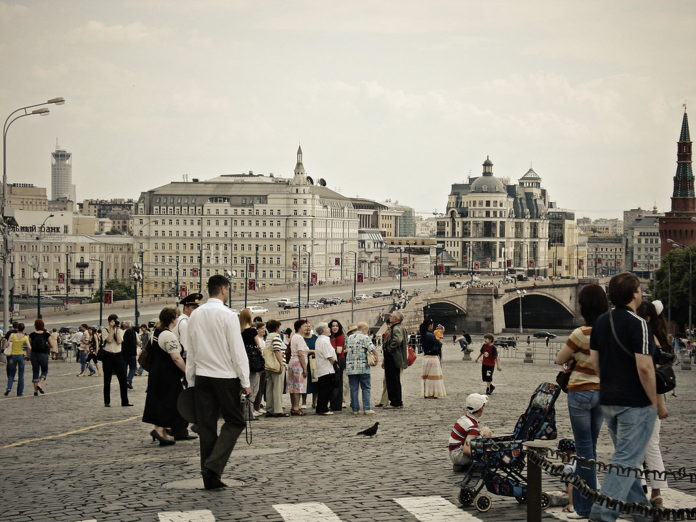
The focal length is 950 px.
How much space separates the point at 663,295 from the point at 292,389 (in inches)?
2632

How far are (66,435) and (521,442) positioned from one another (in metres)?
6.81

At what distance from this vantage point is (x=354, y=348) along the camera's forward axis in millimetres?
14586

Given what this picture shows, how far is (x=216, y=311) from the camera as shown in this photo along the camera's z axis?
8.50 metres

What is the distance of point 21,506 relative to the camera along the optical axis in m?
7.91

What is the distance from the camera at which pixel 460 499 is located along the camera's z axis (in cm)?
778

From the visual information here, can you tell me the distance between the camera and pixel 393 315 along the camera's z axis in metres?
15.2

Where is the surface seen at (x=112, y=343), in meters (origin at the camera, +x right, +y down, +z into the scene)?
(-3.75, 1.32, 15.05)

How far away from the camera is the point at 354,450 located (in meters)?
10.6

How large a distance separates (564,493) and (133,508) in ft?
11.8

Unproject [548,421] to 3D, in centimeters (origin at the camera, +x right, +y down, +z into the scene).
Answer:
(176, 141, 830)

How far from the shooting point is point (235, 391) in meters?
8.60

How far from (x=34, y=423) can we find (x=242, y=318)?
3998mm

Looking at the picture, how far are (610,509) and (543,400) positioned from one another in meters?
1.59

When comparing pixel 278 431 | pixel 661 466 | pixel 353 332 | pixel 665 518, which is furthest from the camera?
pixel 353 332

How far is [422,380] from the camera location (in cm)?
1736

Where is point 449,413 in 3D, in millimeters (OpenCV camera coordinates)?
(1556, 2342, 14531)

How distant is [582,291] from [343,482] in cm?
284

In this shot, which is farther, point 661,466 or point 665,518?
point 661,466

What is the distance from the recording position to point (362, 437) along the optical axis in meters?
11.7

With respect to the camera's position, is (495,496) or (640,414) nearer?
(640,414)

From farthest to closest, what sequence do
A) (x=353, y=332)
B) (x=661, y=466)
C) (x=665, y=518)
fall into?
(x=353, y=332)
(x=661, y=466)
(x=665, y=518)

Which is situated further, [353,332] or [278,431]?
[353,332]
